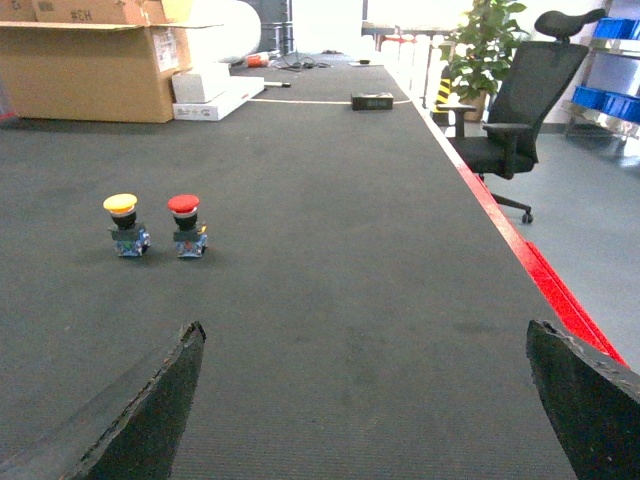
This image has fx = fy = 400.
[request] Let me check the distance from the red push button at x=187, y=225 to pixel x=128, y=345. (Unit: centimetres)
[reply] 17.3cm
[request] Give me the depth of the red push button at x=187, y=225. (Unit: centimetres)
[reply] 51.7cm
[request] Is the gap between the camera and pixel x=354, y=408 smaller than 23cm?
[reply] no
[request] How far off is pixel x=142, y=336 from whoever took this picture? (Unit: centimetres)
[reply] 41.2cm
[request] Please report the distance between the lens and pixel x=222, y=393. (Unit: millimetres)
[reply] 355mm
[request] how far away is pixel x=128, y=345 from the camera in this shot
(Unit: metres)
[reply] 0.401m
